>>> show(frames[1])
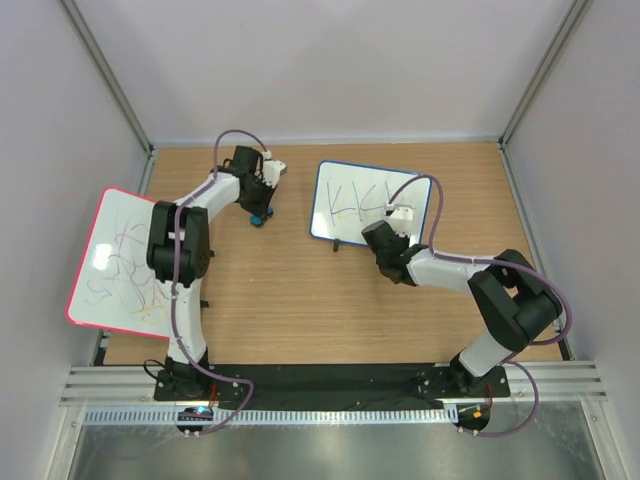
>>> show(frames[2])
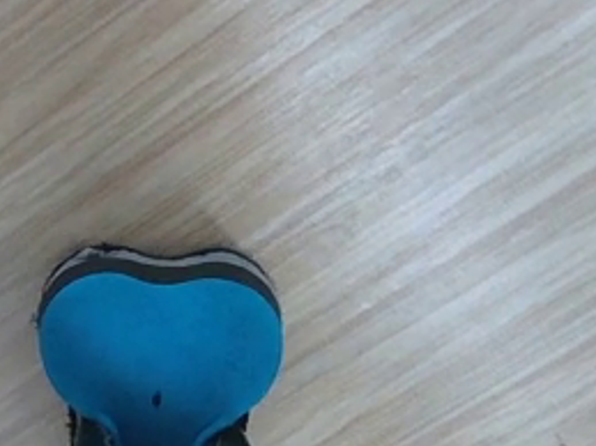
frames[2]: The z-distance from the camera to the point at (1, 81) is 0.139 m.
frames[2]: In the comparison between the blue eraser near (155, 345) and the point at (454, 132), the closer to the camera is the blue eraser near (155, 345).
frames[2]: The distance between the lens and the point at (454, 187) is 0.152 m.
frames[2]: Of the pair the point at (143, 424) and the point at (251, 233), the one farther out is the point at (251, 233).
